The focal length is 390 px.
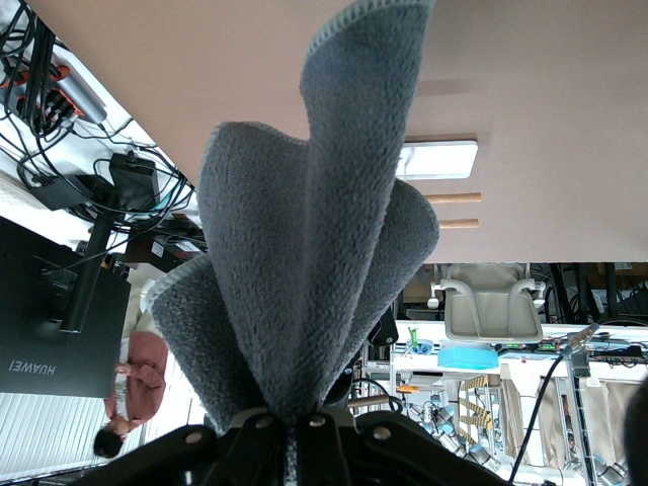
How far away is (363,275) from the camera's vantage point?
0.14 meters

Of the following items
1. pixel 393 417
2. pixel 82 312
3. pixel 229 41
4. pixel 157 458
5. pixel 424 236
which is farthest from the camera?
pixel 82 312

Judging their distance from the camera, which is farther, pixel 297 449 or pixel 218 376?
pixel 218 376

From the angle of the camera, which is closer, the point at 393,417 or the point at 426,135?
the point at 393,417

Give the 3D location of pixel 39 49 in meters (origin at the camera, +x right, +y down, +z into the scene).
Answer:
(-0.372, -0.254, 0.505)

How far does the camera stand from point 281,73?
1.706ft

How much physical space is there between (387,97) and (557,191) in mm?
712

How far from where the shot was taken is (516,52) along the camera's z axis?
1.517 ft

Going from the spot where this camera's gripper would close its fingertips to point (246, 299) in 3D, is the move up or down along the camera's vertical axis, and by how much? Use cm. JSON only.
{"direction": "up", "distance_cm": 4.0}

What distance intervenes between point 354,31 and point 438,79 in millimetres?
431

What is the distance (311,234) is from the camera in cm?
13.5

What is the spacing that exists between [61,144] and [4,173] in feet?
0.68

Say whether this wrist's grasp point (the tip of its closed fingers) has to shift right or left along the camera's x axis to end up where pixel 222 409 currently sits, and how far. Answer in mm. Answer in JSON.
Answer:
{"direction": "left", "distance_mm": 25}

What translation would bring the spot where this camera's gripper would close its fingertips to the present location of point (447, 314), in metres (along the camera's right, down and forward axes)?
(0.584, 0.273, 1.699)

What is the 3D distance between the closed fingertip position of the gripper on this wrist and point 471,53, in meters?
0.46

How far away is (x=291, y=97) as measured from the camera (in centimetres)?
55.8

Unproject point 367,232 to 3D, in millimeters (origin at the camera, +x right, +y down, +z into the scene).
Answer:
(14, -4, 133)

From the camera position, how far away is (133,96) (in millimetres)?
587

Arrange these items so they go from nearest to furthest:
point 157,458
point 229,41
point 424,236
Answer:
1. point 157,458
2. point 424,236
3. point 229,41

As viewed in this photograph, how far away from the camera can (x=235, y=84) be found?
545 mm

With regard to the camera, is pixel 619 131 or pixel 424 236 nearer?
pixel 424 236

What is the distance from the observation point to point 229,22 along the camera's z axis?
1.505 feet

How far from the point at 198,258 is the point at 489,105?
519mm

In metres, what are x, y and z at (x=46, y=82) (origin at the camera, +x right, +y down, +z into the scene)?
(-0.380, -0.220, 0.526)

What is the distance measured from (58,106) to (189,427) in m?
0.64

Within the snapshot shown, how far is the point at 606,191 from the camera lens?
0.70m

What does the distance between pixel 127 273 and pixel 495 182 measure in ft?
3.35
